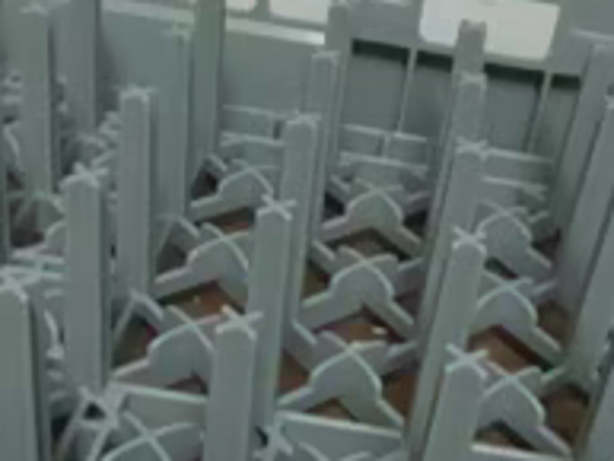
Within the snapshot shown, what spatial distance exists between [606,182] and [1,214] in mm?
249

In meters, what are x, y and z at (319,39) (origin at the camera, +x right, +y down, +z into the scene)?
(0.006, -0.088, 0.481)

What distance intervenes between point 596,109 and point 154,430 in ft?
0.885

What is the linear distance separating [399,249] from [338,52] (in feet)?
0.333

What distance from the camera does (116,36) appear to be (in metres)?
0.491

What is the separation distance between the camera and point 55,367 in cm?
34.2

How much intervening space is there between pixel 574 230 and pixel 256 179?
0.136 metres

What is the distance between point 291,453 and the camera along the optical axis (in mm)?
318

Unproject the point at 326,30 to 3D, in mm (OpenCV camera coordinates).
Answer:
(9, -91, 470)

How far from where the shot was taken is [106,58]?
0.495 meters

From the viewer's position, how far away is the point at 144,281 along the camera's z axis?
14.51 inches

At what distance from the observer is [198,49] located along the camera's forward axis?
1.558ft

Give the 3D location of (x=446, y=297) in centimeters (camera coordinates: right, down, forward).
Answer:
(4.1, 1.9, 29.6)

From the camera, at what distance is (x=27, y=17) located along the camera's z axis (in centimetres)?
43.9

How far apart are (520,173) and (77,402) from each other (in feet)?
0.819

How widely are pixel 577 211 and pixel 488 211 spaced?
0.038 m

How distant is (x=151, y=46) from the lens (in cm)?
49.1

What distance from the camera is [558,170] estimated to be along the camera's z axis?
0.471 metres
